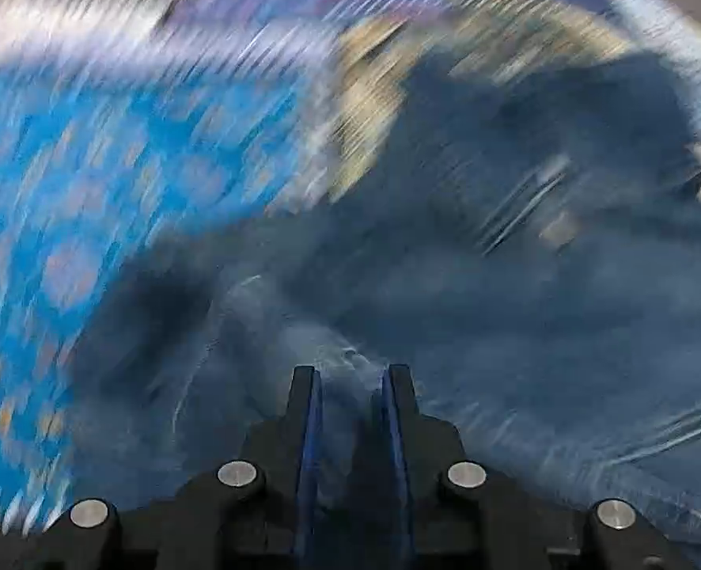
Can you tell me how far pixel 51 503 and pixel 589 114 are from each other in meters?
0.34

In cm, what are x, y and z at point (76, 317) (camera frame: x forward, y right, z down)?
(22.0, -13.9, 1.8)

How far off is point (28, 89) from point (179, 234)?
147 millimetres

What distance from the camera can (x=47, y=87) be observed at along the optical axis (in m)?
0.25

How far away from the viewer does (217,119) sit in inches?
10.53

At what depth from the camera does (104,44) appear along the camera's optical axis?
0.883 ft

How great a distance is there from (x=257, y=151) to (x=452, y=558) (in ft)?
0.81

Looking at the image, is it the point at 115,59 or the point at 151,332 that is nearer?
the point at 151,332

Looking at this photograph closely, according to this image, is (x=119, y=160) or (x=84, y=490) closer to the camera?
(x=84, y=490)

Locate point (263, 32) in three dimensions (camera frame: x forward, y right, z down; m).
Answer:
(0.283, -0.057, -0.163)

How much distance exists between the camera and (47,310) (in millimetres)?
210

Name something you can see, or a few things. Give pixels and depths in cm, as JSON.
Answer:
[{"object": "jacket", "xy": [551, 320], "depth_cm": 21.5}]

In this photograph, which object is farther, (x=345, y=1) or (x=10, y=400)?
(x=345, y=1)

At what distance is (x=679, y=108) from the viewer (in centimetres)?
23.2

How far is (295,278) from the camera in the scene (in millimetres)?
236

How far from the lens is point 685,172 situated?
238 millimetres

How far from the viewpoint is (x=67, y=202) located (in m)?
0.24

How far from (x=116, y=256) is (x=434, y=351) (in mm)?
172
